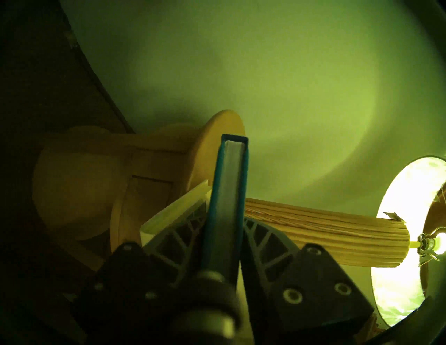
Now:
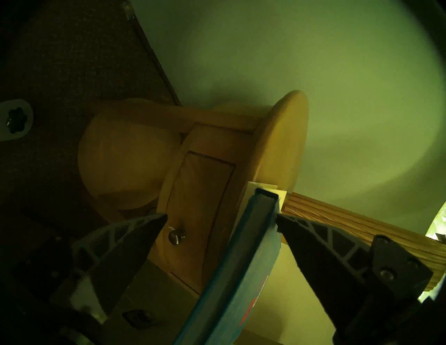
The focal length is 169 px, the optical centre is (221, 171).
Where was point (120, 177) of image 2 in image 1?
[74, 207]
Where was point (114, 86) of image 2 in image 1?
[59, 116]
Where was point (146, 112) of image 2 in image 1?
[90, 141]
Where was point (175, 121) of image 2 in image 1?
[118, 148]
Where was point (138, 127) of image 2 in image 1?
[87, 154]
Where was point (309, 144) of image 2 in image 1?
[253, 151]
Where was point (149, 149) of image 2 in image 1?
[101, 174]
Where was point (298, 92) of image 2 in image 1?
[224, 112]
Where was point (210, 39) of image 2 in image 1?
[150, 64]
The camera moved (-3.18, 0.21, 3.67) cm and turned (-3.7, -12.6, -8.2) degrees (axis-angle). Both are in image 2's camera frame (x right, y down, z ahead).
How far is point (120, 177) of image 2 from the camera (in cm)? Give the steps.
Match in image 1: (74, 207)
Lens distortion: too large to triangulate
Estimated depth ≈ 57.5 cm
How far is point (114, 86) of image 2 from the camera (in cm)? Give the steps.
Match in image 1: (59, 116)
Lens distortion: too large to triangulate
Estimated depth ≈ 55.8 cm
